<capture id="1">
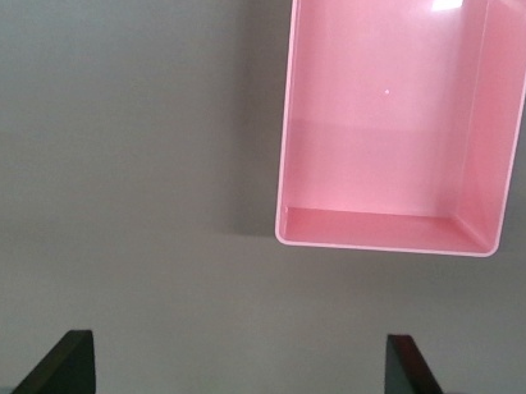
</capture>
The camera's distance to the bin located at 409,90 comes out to 57.1 cm.
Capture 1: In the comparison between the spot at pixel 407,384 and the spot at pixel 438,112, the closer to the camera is the spot at pixel 407,384.
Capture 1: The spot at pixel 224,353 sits 67.4 cm from the camera.
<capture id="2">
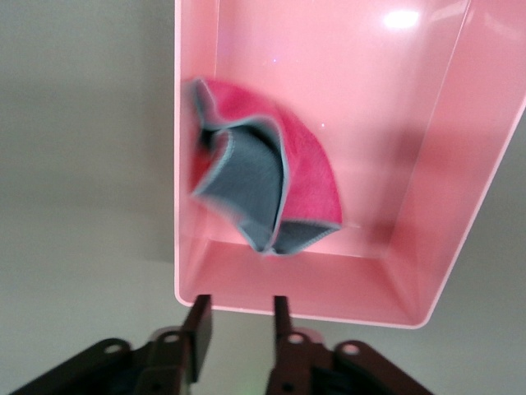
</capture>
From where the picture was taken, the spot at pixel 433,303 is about 27.9 cm away.
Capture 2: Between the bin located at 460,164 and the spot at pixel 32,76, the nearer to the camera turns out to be the bin located at 460,164.
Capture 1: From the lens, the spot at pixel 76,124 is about 59.1 cm away.
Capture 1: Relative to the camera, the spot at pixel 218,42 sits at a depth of 55.8 cm.
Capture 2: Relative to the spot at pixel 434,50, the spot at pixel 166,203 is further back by 7.2 cm.
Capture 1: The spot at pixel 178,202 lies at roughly 61.6 cm from the camera.
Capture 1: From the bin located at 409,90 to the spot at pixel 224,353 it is 41.4 cm.
